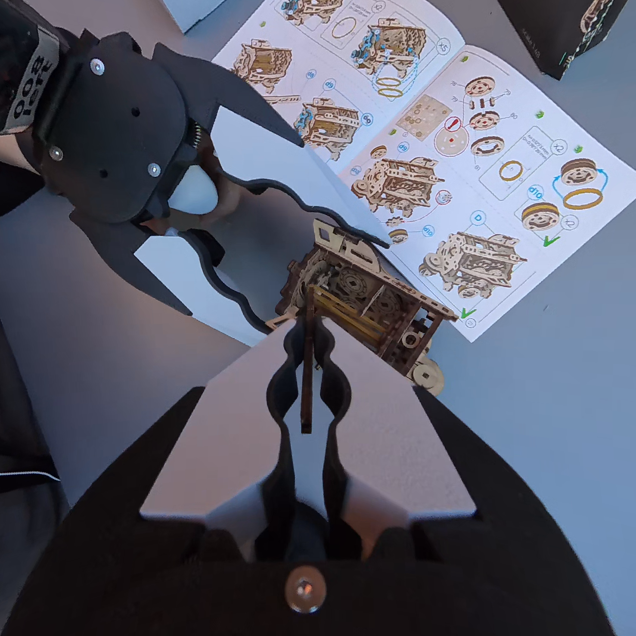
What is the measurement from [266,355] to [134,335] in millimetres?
225

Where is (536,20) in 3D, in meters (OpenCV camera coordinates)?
(0.135, -0.181, 0.234)

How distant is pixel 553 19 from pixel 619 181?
0.102 m

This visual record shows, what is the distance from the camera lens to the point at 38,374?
0.981 feet

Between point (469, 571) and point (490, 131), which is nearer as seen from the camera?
point (469, 571)

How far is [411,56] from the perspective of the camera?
26.2 centimetres

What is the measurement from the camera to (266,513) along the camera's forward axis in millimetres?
69

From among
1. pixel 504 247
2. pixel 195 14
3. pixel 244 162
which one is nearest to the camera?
pixel 244 162

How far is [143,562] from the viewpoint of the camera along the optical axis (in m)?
0.053

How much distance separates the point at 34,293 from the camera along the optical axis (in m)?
0.313

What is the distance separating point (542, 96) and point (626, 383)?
7.43 inches

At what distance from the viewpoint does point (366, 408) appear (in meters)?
0.086

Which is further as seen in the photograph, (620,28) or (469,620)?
(620,28)

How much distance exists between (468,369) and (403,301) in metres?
0.085

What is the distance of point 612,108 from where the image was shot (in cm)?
23.5

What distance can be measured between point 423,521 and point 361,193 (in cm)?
23.3

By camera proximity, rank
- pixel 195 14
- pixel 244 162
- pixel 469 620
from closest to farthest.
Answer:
pixel 469 620 < pixel 244 162 < pixel 195 14

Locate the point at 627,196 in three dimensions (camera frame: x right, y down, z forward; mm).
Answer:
(191, -73, 225)

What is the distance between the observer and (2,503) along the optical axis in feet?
0.797

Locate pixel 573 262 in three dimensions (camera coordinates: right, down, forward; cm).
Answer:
(16.1, -3.4, 22.5)

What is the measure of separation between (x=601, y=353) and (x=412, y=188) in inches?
6.24

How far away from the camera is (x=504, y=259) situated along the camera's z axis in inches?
9.22
